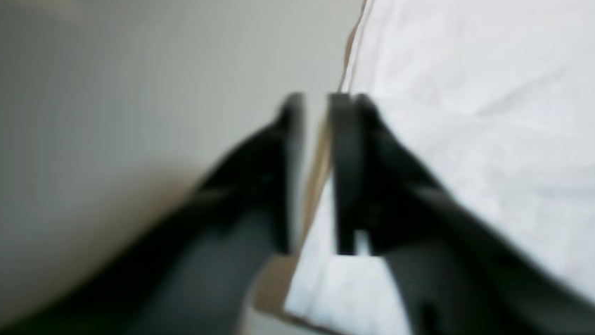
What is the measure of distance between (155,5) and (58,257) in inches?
7.21

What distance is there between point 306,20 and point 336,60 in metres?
0.042

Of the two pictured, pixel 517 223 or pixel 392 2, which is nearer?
pixel 517 223

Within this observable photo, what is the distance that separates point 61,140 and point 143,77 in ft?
0.201

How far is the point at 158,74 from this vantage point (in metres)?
0.250

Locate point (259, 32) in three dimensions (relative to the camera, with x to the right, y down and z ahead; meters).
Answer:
(-0.024, -0.089, 0.248)

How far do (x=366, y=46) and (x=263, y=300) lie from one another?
15.0 centimetres

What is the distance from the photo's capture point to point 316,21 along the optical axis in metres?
0.242

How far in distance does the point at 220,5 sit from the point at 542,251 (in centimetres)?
24.6

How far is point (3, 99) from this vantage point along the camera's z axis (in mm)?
270

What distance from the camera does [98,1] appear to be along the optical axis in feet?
0.984

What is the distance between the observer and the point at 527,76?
0.194 m

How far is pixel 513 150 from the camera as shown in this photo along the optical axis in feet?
0.589

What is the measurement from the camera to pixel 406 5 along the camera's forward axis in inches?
9.13

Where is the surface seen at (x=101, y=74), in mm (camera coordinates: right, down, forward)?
(-130, -62, 261)

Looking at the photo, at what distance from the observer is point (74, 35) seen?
0.285m

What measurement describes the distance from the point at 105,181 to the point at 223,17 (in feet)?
0.427

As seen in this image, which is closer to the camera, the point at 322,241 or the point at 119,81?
the point at 322,241

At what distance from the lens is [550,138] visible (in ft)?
0.586

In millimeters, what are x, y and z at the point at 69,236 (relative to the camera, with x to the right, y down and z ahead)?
(-117, 35, 210)

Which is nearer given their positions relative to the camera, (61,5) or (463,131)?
(463,131)
